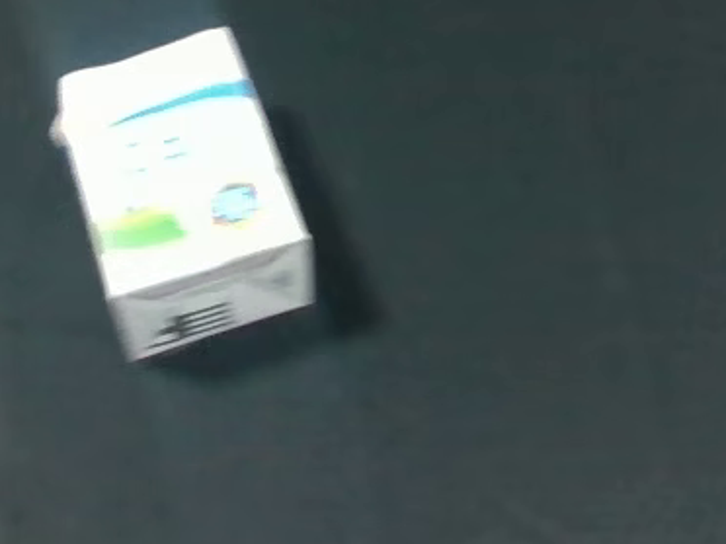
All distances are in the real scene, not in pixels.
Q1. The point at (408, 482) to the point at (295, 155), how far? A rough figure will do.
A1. 15 cm.

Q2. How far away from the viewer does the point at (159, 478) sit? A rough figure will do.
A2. 39 cm.

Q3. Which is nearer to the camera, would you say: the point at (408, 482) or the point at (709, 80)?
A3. The point at (408, 482).

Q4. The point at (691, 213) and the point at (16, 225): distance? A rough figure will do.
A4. 26 cm.

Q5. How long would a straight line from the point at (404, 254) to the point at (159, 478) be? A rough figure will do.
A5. 12 cm.

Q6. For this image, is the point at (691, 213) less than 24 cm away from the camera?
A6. No.

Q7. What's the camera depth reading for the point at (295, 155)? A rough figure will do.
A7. 47 cm.

